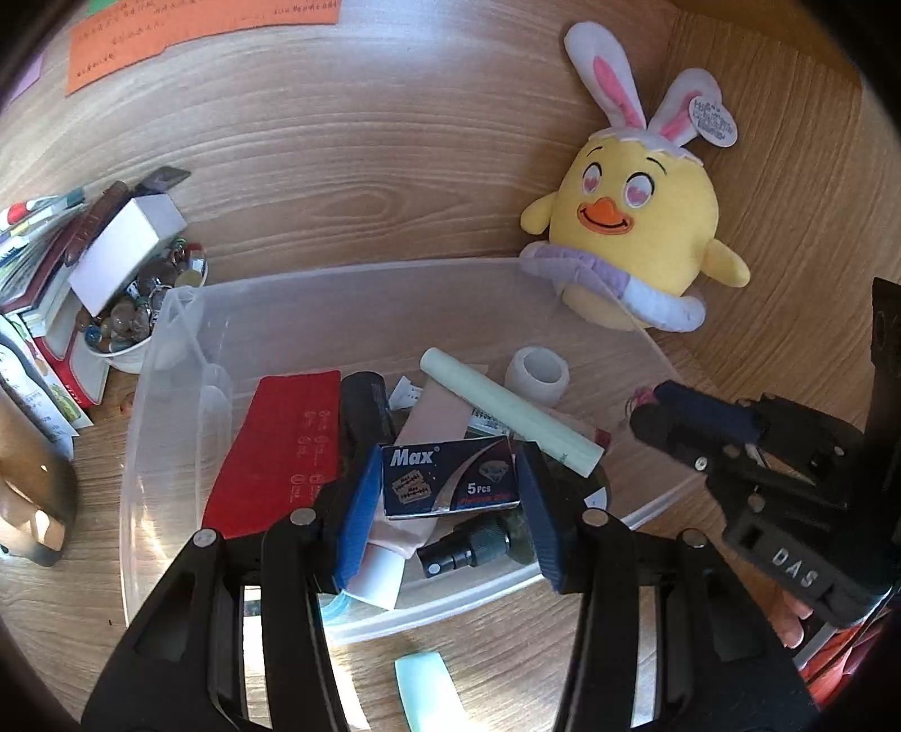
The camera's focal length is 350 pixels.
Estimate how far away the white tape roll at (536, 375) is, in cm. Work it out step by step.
True span ≈ 3.9 cm
Opposite edges: (511, 361), (567, 389)
Span in pixels = √((567 − 511)² + (389 − 361)²) = 63 px
Distance = focal length × true span / span in pixels = 350 × 3.9 / 63 = 21.7 cm
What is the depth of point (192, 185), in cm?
17.1
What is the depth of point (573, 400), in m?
0.231
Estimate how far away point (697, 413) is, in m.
0.115
